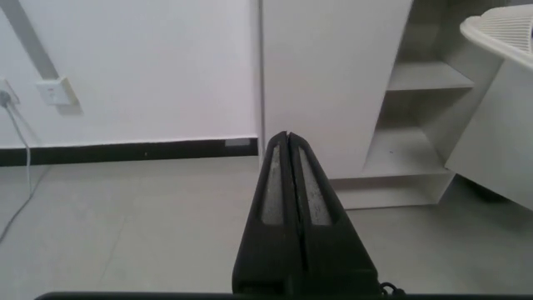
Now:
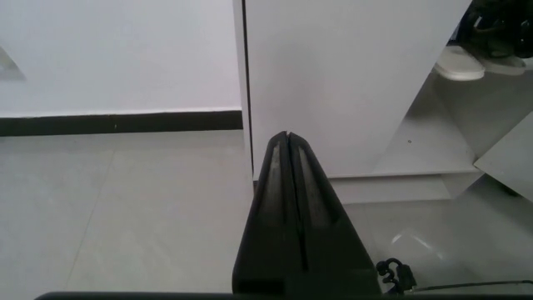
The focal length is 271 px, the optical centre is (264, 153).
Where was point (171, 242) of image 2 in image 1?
[194, 243]
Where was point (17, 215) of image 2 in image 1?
[61, 224]
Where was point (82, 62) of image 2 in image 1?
[129, 99]
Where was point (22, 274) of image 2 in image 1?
[66, 271]
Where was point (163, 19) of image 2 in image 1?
[195, 65]
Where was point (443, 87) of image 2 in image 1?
[413, 112]
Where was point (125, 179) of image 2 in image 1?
[154, 194]
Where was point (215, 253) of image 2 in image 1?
[233, 250]
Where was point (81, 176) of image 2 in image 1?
[116, 193]
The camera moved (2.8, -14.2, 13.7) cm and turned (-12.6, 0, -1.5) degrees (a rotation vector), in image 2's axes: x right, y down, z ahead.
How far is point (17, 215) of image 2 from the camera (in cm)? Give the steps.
Same point in image 1: (61, 224)
Lens distortion: small
Corrected for the turn = (61, 224) rotated by (12.6, 0, 1.5) degrees = (66, 158)
Disparity in y = 158 - 215 = -57 px
Pixels from centre = 158 - 153 = 5 px
Depth = (focal length · move down - pixels from centre · move ahead) / disparity = (271 · (-14.2) - 5 · 13.7) / (-57) = (-3848.2 - 68.5) / (-57) = -3916.7 / (-57) = 68.7 cm
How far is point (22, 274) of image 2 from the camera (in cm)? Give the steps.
Same point in image 1: (66, 271)
Lens distortion: small
Corrected for the turn = (66, 271) rotated by (12.6, 0, 1.5) degrees = (77, 201)
Disparity in y = 201 - 274 = -73 px
Pixels from centre = 201 - 153 = 48 px
Depth = (focal length · move down - pixels from centre · move ahead) / disparity = (271 · (-14.2) - 48 · 13.7) / (-73) = (-3848.2 - 657.6) / (-73) = -4505.8 / (-73) = 61.7 cm
